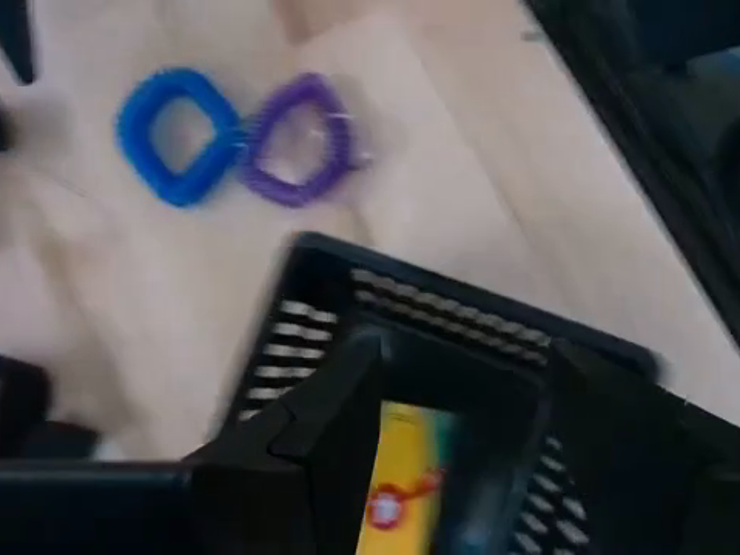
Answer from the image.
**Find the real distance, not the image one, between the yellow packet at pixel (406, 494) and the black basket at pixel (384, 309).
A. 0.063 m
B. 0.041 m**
A

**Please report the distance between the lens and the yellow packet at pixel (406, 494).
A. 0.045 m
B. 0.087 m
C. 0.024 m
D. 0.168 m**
D

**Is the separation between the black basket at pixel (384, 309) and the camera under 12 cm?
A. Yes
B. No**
B

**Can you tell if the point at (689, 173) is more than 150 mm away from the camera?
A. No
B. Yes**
B

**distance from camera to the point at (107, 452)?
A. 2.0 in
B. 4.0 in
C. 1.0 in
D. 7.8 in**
D

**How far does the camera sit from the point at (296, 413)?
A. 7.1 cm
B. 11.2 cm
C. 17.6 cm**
A

